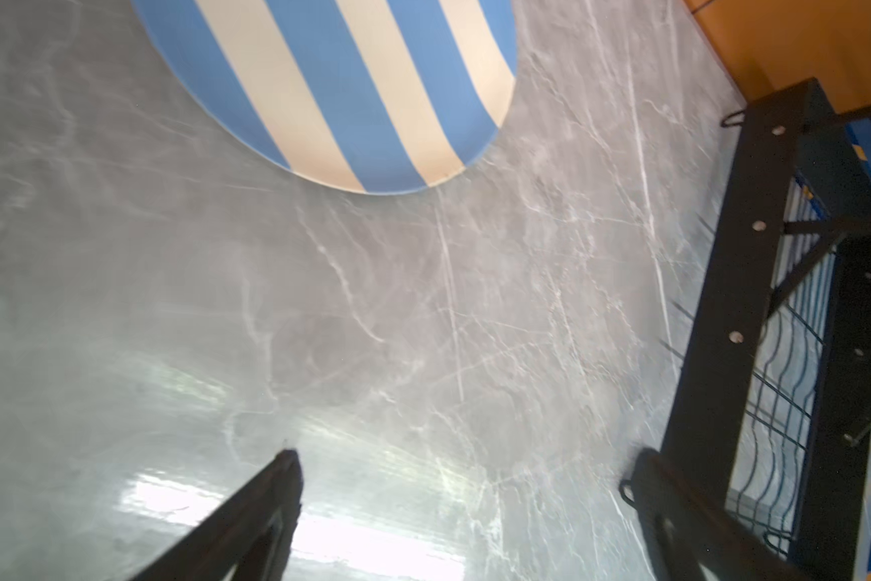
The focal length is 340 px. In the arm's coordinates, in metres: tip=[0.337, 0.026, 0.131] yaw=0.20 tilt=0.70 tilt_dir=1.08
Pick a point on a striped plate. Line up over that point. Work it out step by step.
Striped plate: at (359, 77)
Spot straight below the gripper: (378, 377)
Gap right in the picture ≈ -0.014 m
Gap up in the picture ≈ 0.160 m
Picture right, in the arm's axes = (cos(yaw), sin(yaw)) = (cos(0.20), sin(0.20)) = (0.980, 0.199)
Picture up, in the arm's axes = (-sin(yaw), cos(yaw)) = (-0.199, 0.980)
Move = gap right × picture right + gap up × picture up = -0.014 × (0.980, 0.199) + 0.160 × (-0.199, 0.980) = (-0.046, 0.154) m
Target = tip + move = (0.337, 0.026) + (-0.046, 0.154) = (0.291, 0.180) m
Length of the move = √((-0.046)² + 0.154²) = 0.161 m
Lined up already (within 0.02 m)? 0.161 ≥ 0.02, so no
